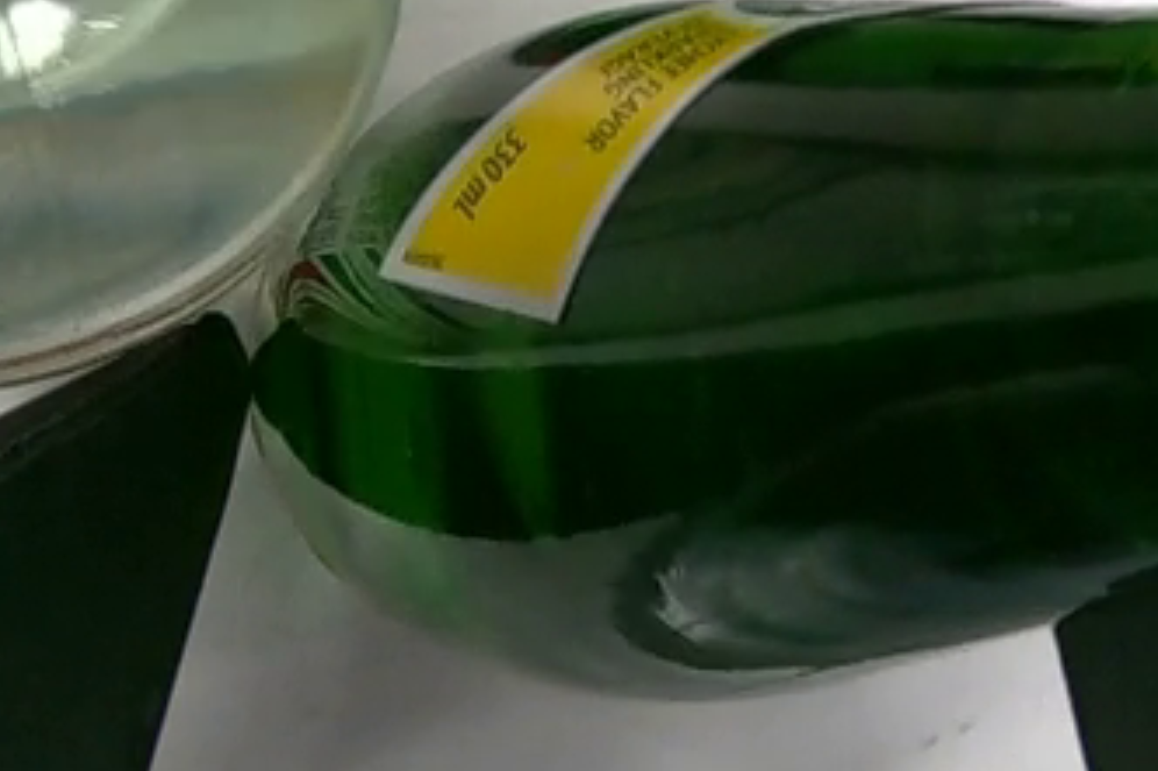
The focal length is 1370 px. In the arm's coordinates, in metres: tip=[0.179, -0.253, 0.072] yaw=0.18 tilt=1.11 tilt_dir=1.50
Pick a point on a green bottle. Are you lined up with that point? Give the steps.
Green bottle: pixel (734, 347)
Spot straight below the gripper: (454, 380)
Error right in the image: about -0.014 m (as if seen from straight overhead; perspective puts the point's pixel right of the landing spot)
Error up in the image: about -0.001 m
Image right, in the arm's axes = (cos(yaw), sin(yaw)) = (cos(0.18), sin(0.18)) = (0.984, 0.179)
Image up, in the arm's axes = (-sin(yaw), cos(yaw)) = (-0.179, 0.984)
Move = error right * image right + error up * image up = -0.014 * (0.984, 0.179) + (-0.001) * (-0.179, 0.984) = (-0.014, -0.003) m
Target = tip + move = (0.179, -0.253) + (-0.014, -0.003) = (0.165, -0.256) m
Distance to move = sqrt((-0.014)^2 + (-0.003)^2) = 0.014 m
Lined up (within 0.02 m)? 0.014 < 0.02, so yes
